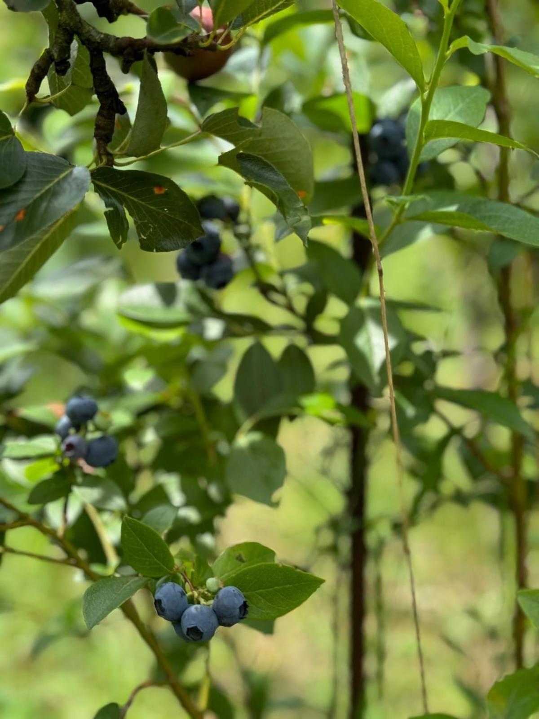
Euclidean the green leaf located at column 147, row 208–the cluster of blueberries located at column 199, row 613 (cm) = 17.0
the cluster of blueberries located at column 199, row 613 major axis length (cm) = 3.8
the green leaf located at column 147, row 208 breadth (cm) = 3.3
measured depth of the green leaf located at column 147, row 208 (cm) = 53.8
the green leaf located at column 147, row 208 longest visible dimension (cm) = 5.2
